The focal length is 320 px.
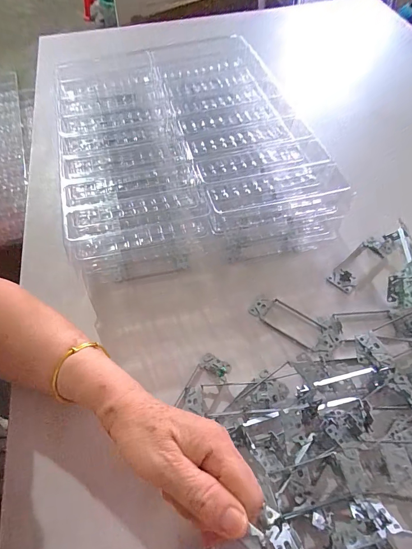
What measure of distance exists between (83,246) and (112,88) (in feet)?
1.16

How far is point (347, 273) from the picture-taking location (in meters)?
0.44

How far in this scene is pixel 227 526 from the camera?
0.18 metres

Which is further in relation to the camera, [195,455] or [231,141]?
[231,141]

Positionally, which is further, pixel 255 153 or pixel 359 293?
pixel 255 153

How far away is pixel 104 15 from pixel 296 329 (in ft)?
7.78

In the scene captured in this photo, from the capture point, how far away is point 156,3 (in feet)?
5.82

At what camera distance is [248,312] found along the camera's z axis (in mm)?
410

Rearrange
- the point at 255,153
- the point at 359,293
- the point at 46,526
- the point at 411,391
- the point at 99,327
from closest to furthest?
the point at 46,526, the point at 411,391, the point at 99,327, the point at 359,293, the point at 255,153

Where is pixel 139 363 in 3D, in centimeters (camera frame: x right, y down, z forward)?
(-7.9, 10.8, 36.0)

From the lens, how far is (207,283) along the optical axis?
430 millimetres

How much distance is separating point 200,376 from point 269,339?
98mm

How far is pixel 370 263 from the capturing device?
46.6cm

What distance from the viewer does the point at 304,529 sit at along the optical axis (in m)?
0.28

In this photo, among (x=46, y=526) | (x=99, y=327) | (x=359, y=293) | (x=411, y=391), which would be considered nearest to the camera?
(x=46, y=526)

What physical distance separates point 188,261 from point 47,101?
400 millimetres

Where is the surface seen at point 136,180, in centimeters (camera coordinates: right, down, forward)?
(-10.1, -12.9, 46.1)

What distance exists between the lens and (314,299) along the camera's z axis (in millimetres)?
426

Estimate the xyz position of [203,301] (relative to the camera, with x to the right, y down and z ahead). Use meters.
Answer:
(-0.005, 0.039, 0.414)

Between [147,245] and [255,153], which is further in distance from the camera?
[255,153]

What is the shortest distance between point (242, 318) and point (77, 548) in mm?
297

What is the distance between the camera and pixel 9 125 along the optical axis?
765 mm

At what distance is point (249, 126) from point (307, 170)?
0.14 metres
